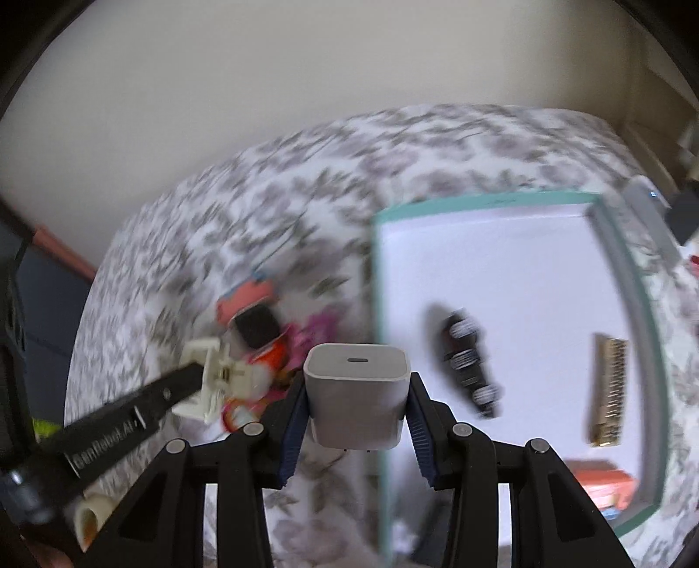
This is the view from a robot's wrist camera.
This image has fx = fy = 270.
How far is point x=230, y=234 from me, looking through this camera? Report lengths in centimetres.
approximately 32.2 centimetres
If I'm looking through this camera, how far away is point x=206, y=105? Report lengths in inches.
approximately 13.3 inches
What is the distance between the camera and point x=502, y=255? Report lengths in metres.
approximately 0.200 metres
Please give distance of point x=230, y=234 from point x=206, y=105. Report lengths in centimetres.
approximately 30.1 centimetres
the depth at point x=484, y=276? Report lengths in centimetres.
approximately 19.9 centimetres
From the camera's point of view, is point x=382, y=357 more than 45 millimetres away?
yes
